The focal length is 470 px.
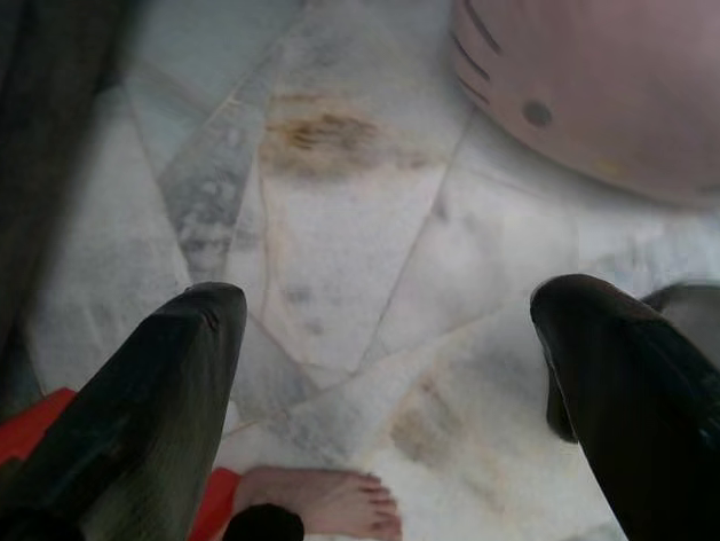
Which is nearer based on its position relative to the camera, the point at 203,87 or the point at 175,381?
the point at 175,381

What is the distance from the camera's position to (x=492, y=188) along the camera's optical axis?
58.8 centimetres

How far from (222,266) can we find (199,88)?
0.778 ft

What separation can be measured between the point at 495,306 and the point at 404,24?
1.243 feet

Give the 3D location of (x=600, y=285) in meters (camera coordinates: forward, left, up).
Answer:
(0.088, -0.046, -0.003)

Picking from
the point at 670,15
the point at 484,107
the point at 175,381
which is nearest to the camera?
the point at 175,381

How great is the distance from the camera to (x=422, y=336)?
0.603m

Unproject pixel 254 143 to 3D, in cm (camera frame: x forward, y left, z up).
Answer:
(60.4, 13.8, 16.5)

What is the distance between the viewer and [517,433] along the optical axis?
0.600 meters

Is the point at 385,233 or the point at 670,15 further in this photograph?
the point at 385,233

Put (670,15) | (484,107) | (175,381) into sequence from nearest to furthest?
(175,381), (670,15), (484,107)

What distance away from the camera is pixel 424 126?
591 millimetres

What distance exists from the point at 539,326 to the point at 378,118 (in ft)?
1.757

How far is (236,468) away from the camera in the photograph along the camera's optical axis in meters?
0.624

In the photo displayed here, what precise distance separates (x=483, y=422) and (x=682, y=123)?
0.404m

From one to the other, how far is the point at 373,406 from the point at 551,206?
342mm

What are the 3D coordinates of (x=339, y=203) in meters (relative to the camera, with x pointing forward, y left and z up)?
(0.598, 0.027, 0.086)

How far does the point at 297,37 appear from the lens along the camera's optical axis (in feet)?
1.999

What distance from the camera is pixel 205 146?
0.607 m

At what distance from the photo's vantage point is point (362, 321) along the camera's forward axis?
601 millimetres

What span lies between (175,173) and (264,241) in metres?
0.149

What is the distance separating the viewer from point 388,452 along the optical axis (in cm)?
60.9

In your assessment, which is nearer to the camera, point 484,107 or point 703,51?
point 703,51
